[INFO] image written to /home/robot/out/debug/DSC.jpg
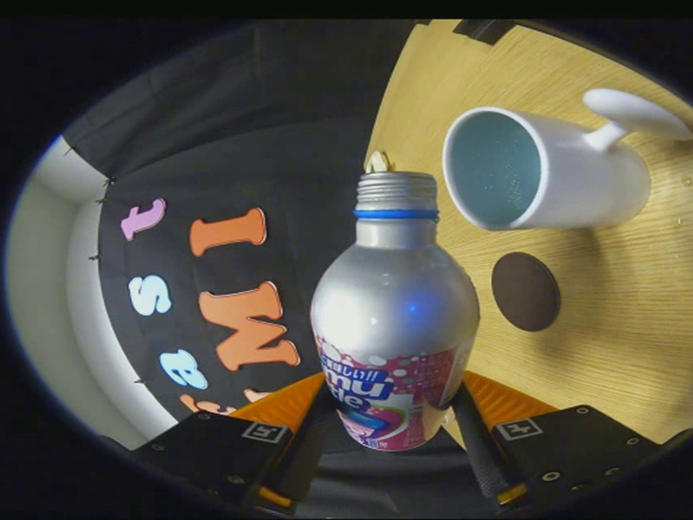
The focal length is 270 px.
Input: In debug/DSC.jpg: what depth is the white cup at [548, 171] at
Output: Estimated at 2.4 inches.
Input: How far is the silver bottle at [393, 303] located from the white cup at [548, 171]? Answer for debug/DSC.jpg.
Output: Estimated: 2.8 inches.
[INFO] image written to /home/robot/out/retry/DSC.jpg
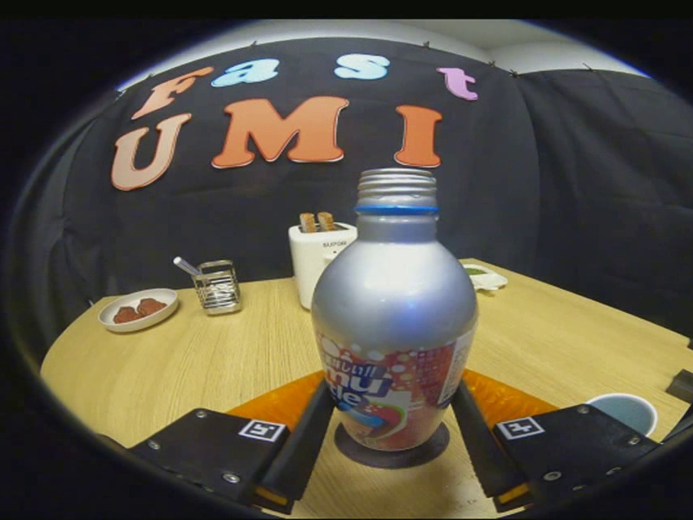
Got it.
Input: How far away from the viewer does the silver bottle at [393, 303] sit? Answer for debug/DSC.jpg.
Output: Somewhere near 3.2 inches.
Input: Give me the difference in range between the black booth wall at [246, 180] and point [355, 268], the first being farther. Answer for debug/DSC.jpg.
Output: 25.0 inches more distance.
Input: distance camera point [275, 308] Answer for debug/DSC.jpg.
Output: Depth: 28.9 inches.
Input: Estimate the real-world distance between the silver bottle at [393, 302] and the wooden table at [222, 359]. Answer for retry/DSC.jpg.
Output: 11.4 inches
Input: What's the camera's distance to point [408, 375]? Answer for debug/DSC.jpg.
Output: Depth: 3.3 inches.
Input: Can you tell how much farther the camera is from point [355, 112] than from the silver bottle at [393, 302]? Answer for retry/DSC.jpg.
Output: Point [355, 112] is 19.0 inches farther back.
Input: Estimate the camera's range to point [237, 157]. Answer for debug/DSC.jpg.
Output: The camera is 28.3 inches from point [237, 157].
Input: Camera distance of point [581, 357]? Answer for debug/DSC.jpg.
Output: Estimated at 4.8 inches.
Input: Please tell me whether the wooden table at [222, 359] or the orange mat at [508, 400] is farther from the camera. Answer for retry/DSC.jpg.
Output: The wooden table lies farther out.
